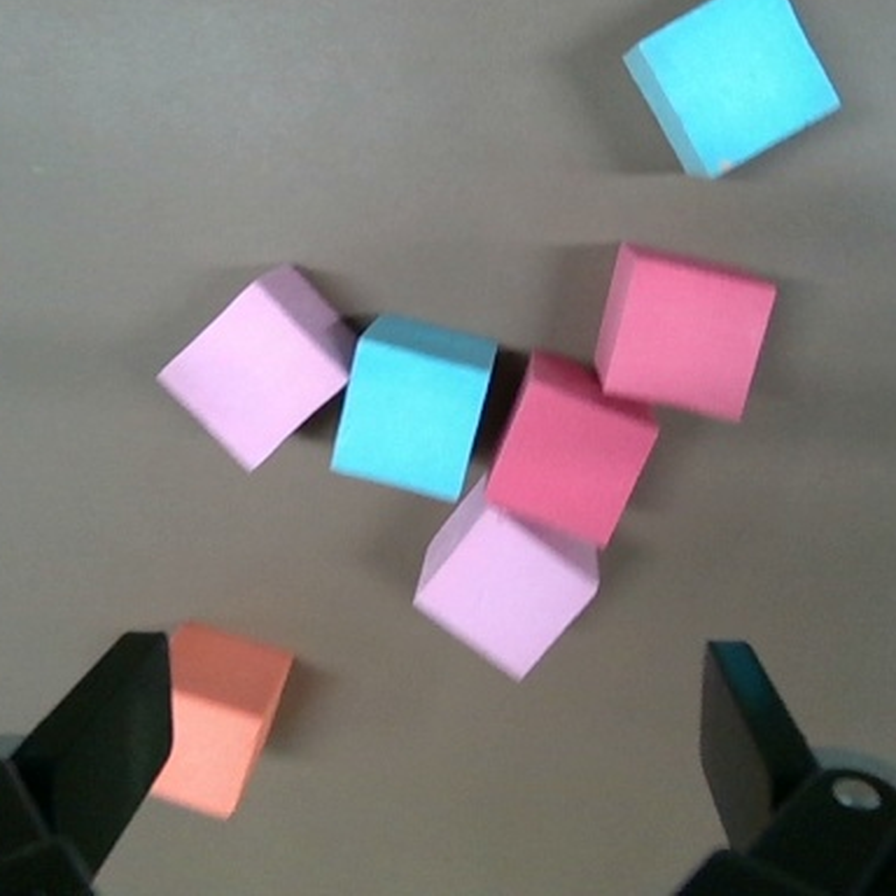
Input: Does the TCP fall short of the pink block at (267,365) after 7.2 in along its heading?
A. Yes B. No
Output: A
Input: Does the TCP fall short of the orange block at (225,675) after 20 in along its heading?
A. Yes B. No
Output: B
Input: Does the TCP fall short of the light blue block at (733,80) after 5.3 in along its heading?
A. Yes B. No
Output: A
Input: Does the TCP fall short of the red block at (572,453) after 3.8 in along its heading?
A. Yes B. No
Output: A
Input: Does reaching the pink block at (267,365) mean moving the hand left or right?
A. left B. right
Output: A
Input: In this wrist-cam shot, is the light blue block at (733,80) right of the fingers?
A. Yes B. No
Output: A
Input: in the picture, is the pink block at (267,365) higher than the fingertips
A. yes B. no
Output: A
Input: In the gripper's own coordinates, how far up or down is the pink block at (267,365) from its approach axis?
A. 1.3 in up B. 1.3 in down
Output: A
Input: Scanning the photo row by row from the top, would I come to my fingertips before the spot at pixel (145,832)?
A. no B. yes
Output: B
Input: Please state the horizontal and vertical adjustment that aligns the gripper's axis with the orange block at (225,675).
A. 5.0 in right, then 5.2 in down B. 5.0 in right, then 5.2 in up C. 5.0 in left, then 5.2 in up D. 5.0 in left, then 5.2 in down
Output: D
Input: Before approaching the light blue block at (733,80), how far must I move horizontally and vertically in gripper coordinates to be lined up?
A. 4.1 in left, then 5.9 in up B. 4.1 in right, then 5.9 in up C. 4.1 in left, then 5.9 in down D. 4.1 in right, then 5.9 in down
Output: B
